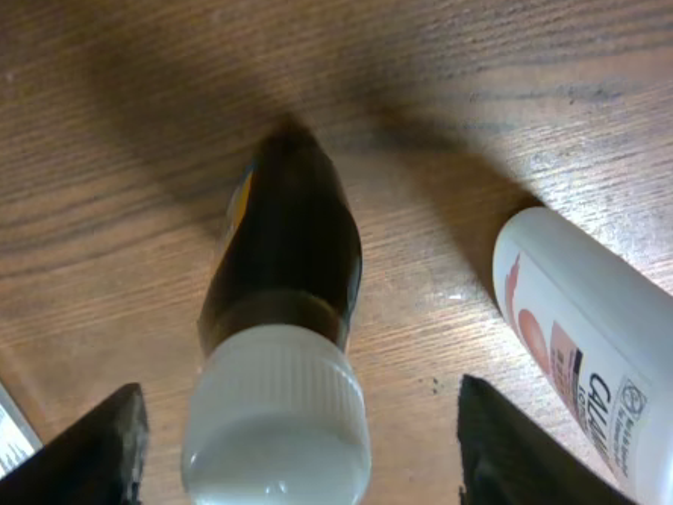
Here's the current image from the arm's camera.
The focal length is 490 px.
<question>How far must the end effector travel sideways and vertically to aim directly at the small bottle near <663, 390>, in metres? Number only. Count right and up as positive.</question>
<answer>(0.077, 0.001)</answer>
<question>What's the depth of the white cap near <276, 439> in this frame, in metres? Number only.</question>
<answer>0.069</answer>
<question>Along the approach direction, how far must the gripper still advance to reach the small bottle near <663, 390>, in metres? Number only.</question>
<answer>0.005</answer>
